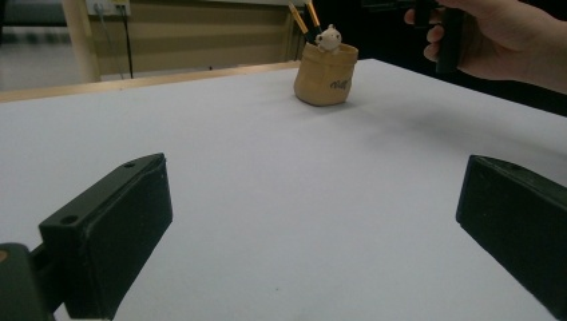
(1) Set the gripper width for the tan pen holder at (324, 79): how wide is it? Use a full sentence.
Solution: Width-wise, the tan pen holder at (324, 79) comes in at 74mm.
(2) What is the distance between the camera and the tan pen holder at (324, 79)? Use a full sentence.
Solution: Relative to the camera, the tan pen holder at (324, 79) sits at a depth of 396mm.
